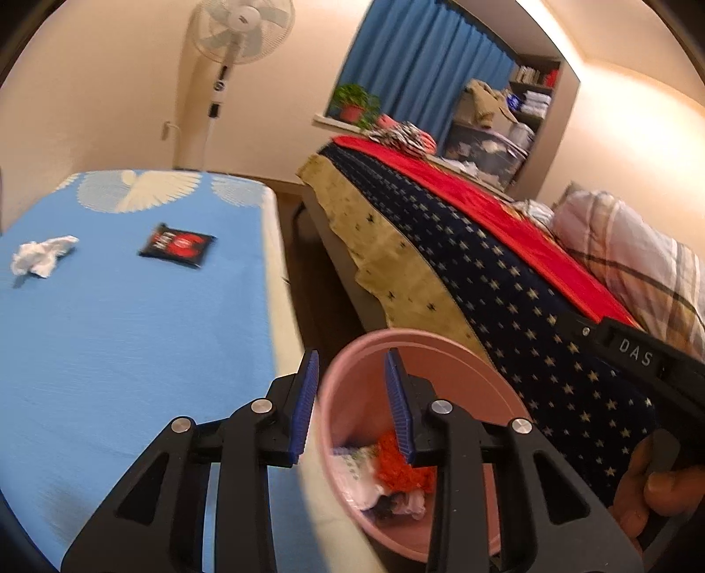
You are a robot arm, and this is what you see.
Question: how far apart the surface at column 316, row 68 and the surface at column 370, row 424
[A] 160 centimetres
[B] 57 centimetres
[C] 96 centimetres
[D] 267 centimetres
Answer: A

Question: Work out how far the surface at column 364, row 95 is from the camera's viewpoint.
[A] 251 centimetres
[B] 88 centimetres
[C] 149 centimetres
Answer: C

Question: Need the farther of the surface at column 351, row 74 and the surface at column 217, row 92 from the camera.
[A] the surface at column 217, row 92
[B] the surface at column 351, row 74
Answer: B

